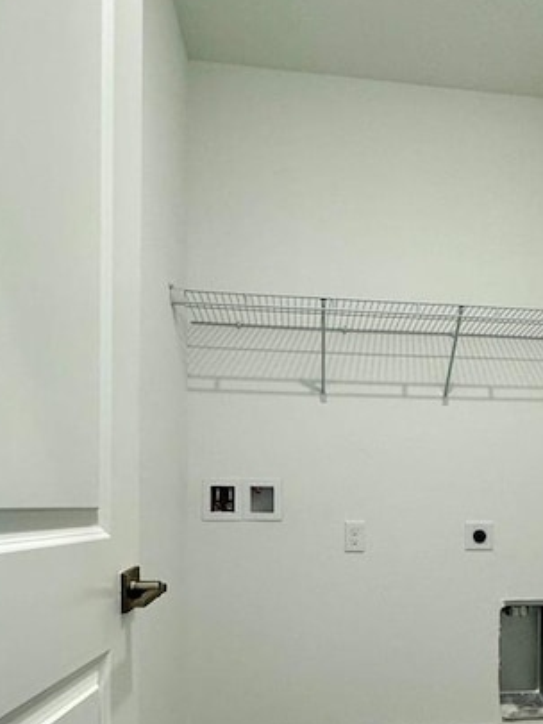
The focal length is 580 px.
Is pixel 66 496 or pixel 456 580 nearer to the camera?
pixel 66 496

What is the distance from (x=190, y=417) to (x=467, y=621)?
4.30 ft

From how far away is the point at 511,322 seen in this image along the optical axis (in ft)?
7.37

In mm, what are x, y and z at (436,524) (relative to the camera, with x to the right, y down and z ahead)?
(638, 629, 2108)

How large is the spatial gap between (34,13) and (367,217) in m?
1.67

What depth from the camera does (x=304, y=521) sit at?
2138 millimetres

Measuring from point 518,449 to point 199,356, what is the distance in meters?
1.28

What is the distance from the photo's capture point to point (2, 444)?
2.23 feet

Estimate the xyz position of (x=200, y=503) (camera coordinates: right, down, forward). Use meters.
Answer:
(-0.25, 0.54, 2.17)

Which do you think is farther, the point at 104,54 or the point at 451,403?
the point at 451,403

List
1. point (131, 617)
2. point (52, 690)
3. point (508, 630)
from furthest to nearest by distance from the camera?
point (508, 630) → point (131, 617) → point (52, 690)

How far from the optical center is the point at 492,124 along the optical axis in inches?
97.4

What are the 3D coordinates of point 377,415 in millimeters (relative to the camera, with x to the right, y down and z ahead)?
(414, 218, 2217)

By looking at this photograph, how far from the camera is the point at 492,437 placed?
2178mm

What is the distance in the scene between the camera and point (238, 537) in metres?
2.14

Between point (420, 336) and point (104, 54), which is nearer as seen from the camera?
point (104, 54)

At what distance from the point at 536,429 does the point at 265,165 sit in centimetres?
144

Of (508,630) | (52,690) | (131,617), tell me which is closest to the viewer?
(52,690)

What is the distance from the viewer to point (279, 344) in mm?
2298

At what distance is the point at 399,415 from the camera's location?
87.2 inches

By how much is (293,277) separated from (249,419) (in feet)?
1.82

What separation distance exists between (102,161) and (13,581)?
25.4 inches

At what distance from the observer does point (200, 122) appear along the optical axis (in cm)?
251
